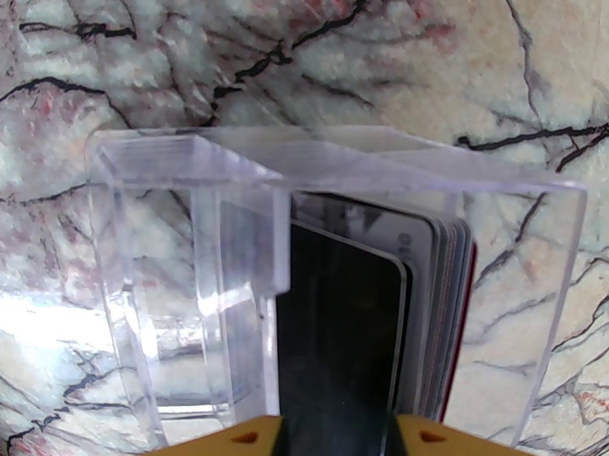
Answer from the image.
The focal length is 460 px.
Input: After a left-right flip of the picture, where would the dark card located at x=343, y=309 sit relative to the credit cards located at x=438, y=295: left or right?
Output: right
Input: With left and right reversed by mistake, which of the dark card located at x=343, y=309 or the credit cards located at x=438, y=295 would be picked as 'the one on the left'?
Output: the credit cards
